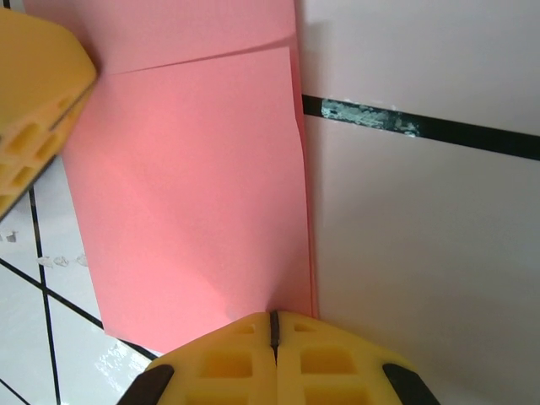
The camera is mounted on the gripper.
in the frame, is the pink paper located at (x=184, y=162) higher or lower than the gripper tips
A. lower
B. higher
B. higher
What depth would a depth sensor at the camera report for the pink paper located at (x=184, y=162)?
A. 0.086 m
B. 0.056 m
A. 0.086 m
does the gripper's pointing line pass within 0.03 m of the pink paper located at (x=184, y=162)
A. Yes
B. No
B. No
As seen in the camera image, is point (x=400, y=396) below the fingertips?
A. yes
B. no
A. yes
